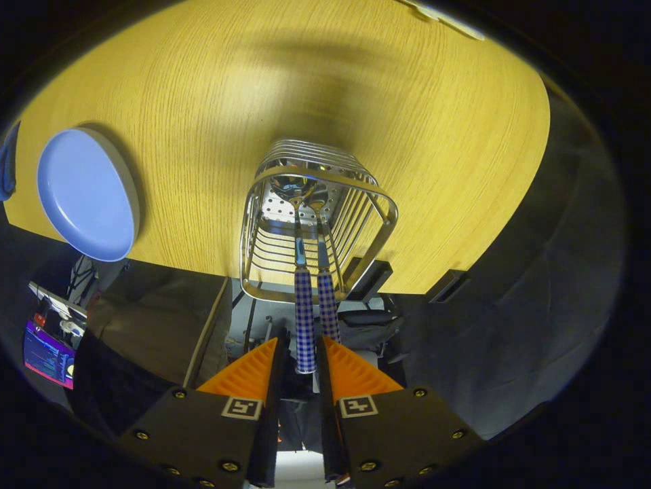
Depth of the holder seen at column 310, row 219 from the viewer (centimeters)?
Maybe 23.1 centimeters.
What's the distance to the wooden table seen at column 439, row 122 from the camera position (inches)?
6.5 inches or so.
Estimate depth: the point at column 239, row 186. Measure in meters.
Estimated at 0.201 meters.
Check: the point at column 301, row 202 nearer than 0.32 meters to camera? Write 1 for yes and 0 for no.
1
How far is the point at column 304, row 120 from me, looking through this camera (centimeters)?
Roughly 16.3 centimeters from the viewpoint.
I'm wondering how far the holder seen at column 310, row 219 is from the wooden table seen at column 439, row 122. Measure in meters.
Roughly 0.181 meters.
